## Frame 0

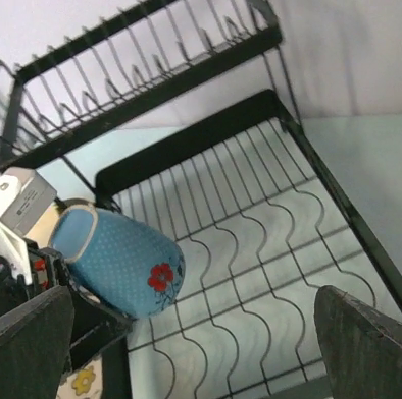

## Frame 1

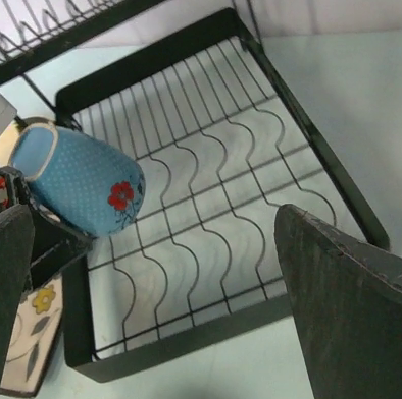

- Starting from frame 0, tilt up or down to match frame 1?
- Down.
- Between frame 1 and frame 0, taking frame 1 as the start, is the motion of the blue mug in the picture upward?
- No.
